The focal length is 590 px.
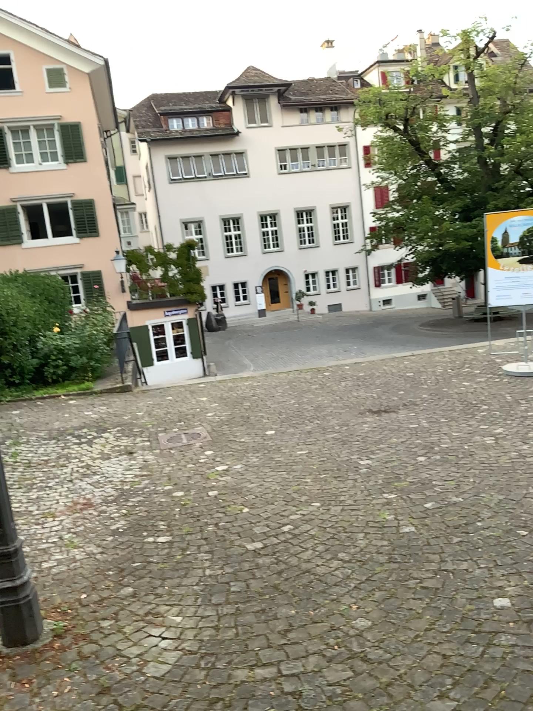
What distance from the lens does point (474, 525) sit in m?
3.64

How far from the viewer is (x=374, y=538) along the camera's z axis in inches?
143

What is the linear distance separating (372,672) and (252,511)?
198 centimetres

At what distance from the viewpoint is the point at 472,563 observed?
3.17m

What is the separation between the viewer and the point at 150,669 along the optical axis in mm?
2572

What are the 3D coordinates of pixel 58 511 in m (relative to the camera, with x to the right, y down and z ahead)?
(-1.69, 1.27, 4.78)

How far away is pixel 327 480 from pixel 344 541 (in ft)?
3.79

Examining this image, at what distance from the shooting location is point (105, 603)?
10.5 feet

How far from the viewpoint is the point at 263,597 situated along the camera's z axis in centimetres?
309

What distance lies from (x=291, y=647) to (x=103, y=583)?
1.32 metres

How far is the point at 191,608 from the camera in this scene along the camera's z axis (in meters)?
3.05

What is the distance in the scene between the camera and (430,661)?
7.99 ft

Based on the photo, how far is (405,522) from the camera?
3.82 meters

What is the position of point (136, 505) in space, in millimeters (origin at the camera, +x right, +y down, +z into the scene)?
(-1046, 1208, 4715)

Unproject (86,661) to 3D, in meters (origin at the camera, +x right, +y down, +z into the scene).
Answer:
(-0.82, 1.39, 2.68)
